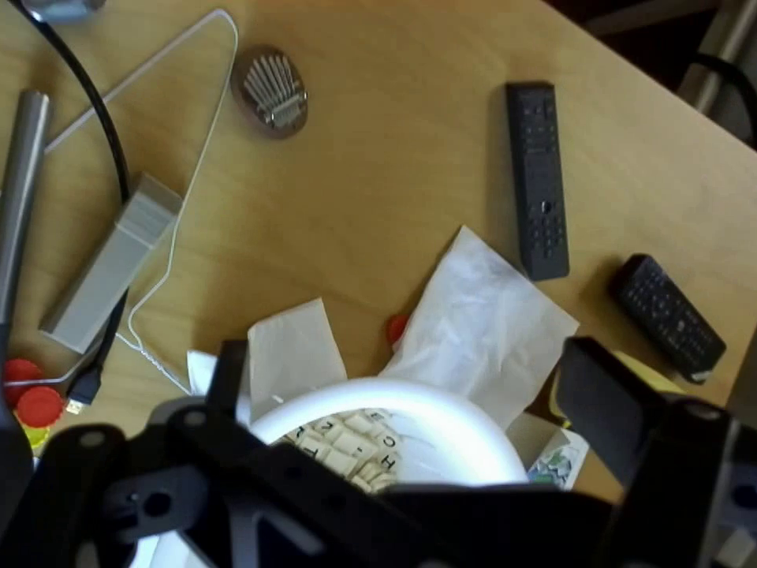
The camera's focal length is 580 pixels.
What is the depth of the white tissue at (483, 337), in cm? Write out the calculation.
Real span ≈ 14.0 cm
Opposite edges: (421, 300), (547, 375)
Span in pixels = sqrt((547 - 421)^2 + (375 - 300)^2) = 147 px
Depth = focal length * real span / span in pixels = 580 * 14.0 / 147 = 55.2 cm
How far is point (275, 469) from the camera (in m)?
0.092
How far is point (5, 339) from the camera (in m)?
0.405
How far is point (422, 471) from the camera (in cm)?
48.1
